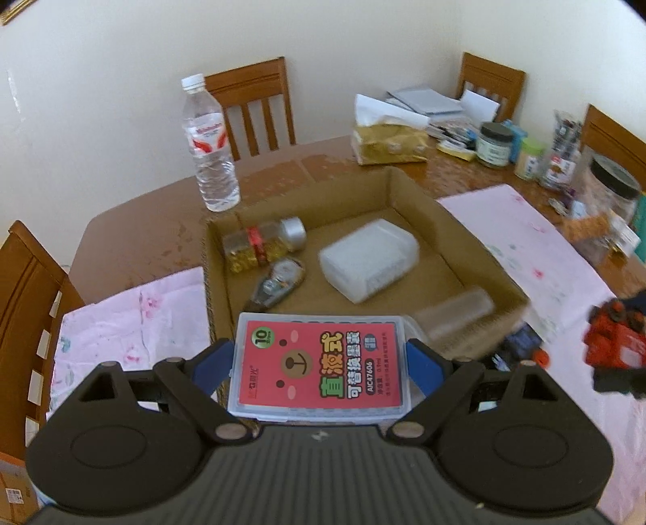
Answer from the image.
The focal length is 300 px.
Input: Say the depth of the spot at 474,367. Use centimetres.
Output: 8.8
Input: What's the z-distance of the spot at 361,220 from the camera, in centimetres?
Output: 39.9
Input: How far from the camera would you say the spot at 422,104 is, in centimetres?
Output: 106.8
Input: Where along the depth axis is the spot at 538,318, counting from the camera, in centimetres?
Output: 27.6
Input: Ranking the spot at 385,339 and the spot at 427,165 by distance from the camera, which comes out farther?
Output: spot at 427,165
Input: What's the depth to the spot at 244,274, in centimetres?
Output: 34.4
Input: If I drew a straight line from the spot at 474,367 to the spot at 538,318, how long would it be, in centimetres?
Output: 27.5
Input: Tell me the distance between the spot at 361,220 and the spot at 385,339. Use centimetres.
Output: 27.4
